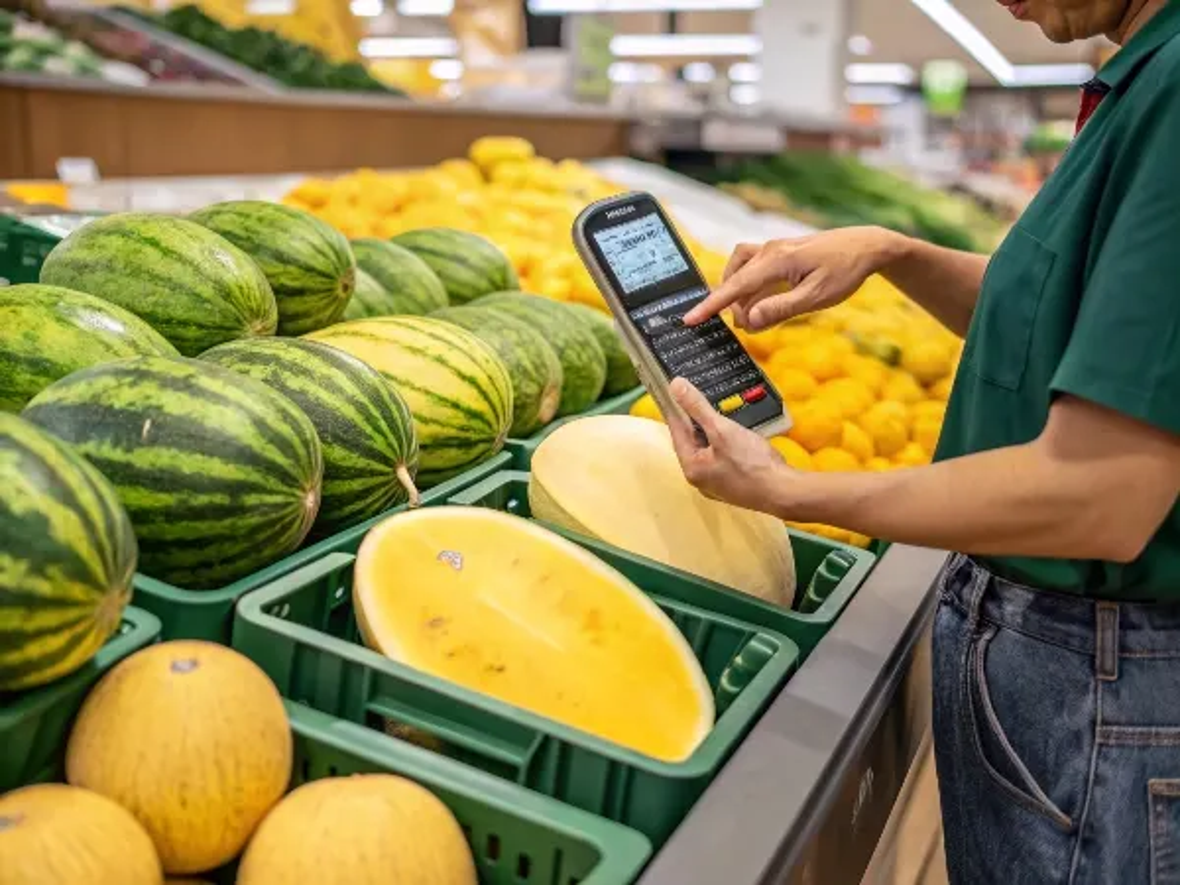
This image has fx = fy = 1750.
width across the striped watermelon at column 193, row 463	0.6 ft.
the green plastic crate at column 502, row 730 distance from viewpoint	3.7 ft.
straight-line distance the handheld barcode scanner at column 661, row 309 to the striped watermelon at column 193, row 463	1.3 ft.
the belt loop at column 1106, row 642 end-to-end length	0.2 ft.
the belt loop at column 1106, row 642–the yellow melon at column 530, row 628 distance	1.3 ft.
